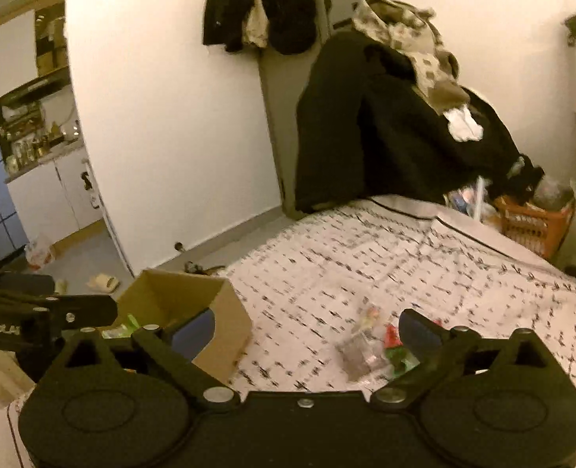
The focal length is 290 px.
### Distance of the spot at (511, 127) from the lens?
About 621mm.

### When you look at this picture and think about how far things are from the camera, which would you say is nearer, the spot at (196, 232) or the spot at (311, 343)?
The spot at (311, 343).

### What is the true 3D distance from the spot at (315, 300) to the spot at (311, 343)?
About 74mm.

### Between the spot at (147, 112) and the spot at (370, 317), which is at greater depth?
The spot at (147, 112).

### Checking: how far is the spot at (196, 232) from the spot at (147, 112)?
About 649mm.

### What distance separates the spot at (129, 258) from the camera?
About 1265mm.

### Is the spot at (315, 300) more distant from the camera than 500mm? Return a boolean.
False

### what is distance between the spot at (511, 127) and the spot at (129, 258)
About 1593mm.

